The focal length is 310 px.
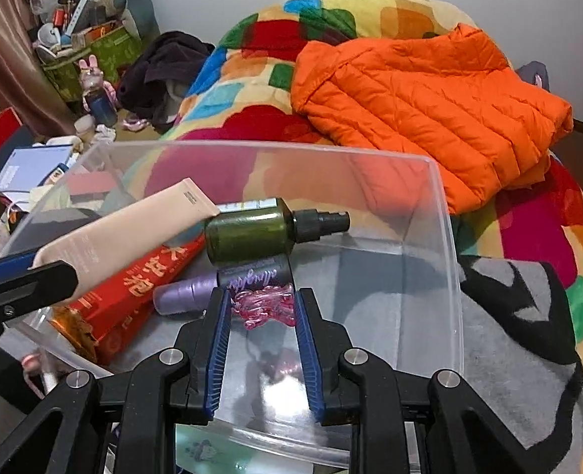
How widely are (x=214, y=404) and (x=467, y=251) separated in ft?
1.366

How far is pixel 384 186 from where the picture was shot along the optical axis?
189 mm

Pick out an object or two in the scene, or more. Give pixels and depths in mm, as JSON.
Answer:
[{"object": "purple bottle", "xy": [189, 293], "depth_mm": 176}, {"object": "green spray bottle", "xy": [249, 233], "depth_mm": 187}]

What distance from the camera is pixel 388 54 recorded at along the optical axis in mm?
412

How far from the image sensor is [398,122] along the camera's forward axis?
0.387 metres

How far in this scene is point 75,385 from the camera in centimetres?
5.8

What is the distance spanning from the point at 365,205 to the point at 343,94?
0.306m

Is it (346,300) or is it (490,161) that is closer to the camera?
(346,300)

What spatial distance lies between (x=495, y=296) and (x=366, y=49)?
0.436 m

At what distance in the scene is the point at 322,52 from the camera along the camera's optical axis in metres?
0.538

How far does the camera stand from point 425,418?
0.219 ft

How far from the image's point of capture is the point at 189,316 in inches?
7.47

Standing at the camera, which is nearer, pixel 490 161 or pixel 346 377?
pixel 346 377

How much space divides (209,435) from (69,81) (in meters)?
1.934

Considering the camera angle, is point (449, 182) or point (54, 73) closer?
point (449, 182)

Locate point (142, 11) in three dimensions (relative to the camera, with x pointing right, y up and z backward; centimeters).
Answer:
(-77.8, 122.9, -120.0)

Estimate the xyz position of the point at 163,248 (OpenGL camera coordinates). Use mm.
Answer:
(-97, -10, -221)

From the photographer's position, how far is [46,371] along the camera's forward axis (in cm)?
14.4
